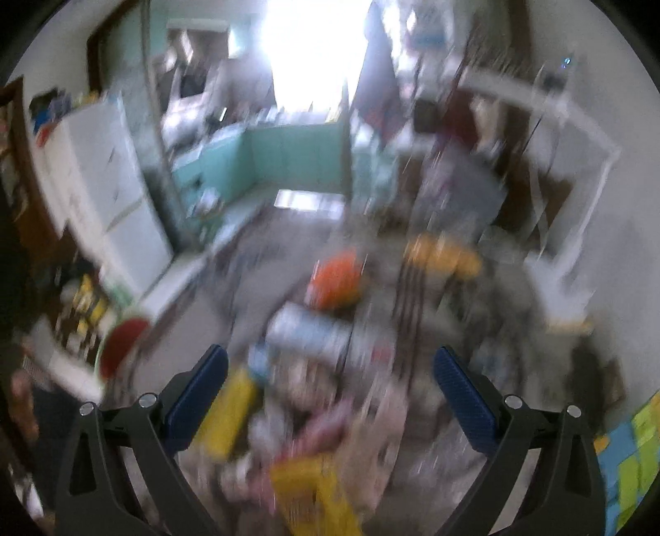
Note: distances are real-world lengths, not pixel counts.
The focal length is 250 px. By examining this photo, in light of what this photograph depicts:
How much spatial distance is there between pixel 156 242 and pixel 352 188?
1.524 meters

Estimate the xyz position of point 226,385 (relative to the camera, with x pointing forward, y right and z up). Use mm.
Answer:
(267, -126, -130)

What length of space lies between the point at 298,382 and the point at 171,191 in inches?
71.04

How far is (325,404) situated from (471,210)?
1.489 ft

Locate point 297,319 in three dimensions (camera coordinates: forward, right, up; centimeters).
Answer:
(36.1, -4.9, -6.0)

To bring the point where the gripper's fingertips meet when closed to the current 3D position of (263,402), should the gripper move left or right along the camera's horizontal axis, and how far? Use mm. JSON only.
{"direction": "left", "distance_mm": 77}

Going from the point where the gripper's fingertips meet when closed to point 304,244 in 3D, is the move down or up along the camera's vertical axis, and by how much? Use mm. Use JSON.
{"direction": "up", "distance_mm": 113}

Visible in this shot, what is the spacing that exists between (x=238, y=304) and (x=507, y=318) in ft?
1.628

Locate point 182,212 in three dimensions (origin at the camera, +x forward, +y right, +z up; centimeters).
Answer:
(162.0, -110.8, 48.6)

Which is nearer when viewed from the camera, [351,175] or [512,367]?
[512,367]

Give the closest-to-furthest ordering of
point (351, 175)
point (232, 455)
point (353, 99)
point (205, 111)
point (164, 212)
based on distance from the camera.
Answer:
point (232, 455) → point (353, 99) → point (351, 175) → point (164, 212) → point (205, 111)

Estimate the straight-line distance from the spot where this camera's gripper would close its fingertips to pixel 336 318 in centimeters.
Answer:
28.0

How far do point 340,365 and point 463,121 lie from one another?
0.910 meters

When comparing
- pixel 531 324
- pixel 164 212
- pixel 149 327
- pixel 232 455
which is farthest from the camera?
pixel 164 212

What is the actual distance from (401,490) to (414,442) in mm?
65

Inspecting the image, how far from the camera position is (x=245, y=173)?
261.3 centimetres

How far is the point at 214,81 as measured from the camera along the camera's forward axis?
6.513 feet

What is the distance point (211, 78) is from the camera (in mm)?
1917

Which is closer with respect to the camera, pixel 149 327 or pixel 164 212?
pixel 149 327

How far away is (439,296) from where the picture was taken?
17.00 inches

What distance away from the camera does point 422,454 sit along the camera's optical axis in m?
0.237

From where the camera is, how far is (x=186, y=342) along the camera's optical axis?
37.6cm

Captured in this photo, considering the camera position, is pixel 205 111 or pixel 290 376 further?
pixel 205 111

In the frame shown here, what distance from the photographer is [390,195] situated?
1.178 m

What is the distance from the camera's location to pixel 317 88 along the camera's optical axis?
91.60 inches

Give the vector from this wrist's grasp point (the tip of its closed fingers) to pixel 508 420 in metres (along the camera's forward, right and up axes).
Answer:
(-0.073, 0.055, -0.009)

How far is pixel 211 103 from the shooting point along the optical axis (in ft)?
7.573
